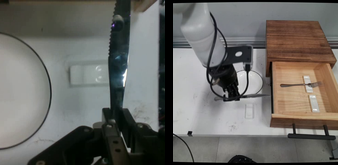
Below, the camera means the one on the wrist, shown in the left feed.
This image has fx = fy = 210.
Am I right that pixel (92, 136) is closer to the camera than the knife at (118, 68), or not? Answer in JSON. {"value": true}
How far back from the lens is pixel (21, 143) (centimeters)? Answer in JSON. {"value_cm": 34.7}
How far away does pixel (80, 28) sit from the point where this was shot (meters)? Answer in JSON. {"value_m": 0.345}
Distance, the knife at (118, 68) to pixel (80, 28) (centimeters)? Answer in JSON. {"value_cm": 19.8}
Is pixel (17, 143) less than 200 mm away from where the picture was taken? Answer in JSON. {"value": false}
